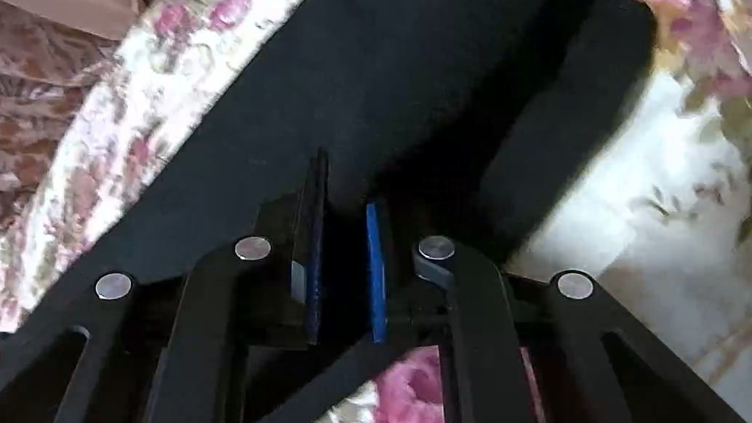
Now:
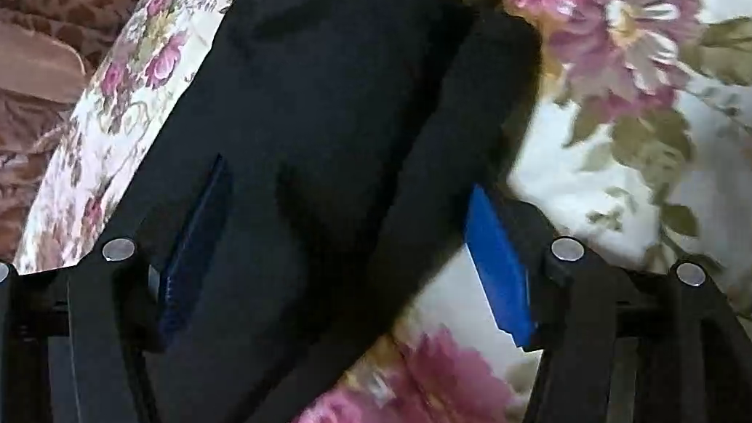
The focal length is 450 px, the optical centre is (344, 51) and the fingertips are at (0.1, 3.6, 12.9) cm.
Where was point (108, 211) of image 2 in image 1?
[161, 152]
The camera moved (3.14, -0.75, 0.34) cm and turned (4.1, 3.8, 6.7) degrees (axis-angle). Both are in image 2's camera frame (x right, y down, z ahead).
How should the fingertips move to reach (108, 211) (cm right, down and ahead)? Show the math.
In image 1: (161, 152)
Lens distortion: too large to triangulate
Depth ≈ 29.6 cm
Right of the camera ≈ -18.2 cm
Down from the camera ≈ 12.3 cm
Offset = (right, down, depth) − fingertips = (-18.2, 12.3, 29.6) − (0.1, 3.6, 12.9) = (-18.3, 8.7, 16.7) cm
Would the fingertips close on that exact spot? no
